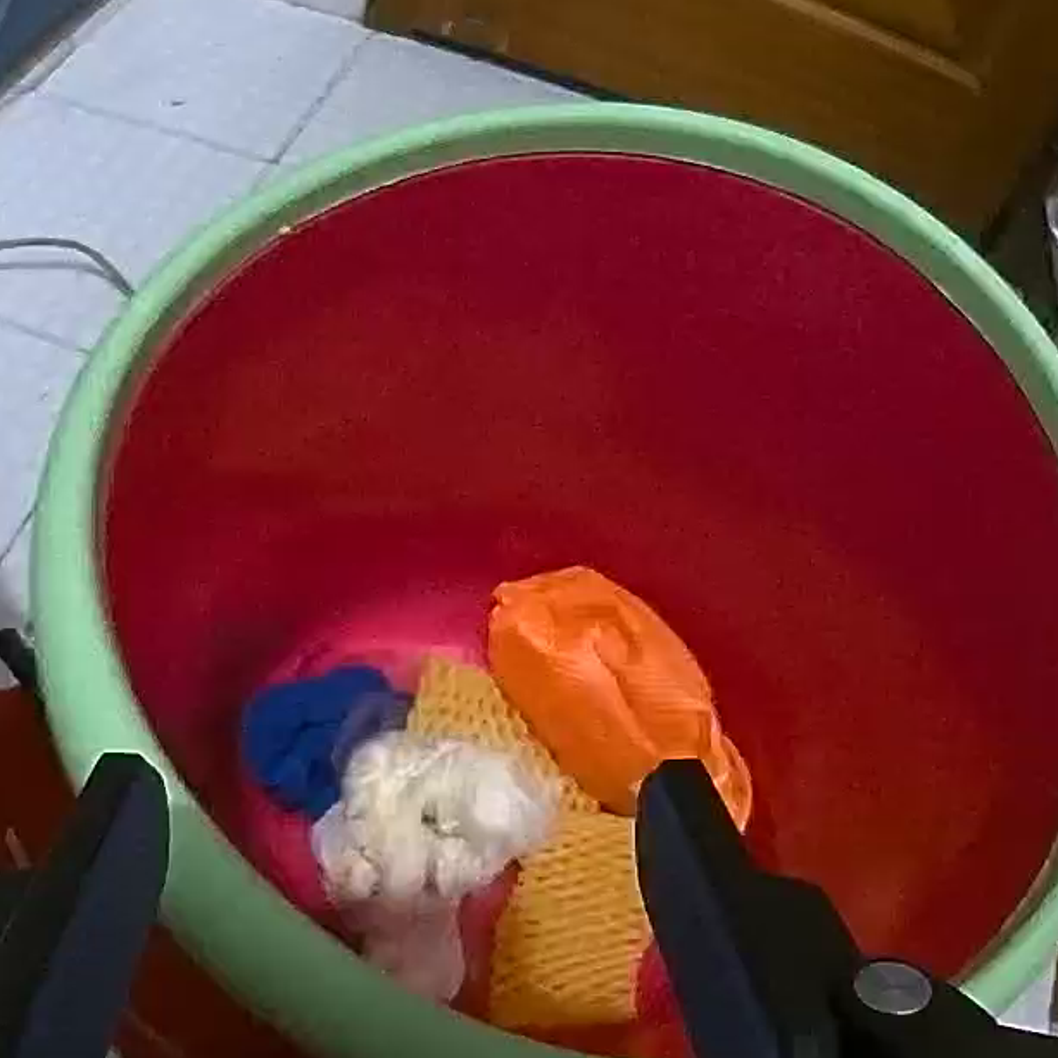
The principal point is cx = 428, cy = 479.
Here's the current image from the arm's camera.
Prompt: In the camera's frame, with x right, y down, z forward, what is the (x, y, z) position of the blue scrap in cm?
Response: (-3.8, 8.3, 38.1)

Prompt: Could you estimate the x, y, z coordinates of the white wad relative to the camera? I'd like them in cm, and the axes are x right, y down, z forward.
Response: (0.9, 10.7, 36.2)

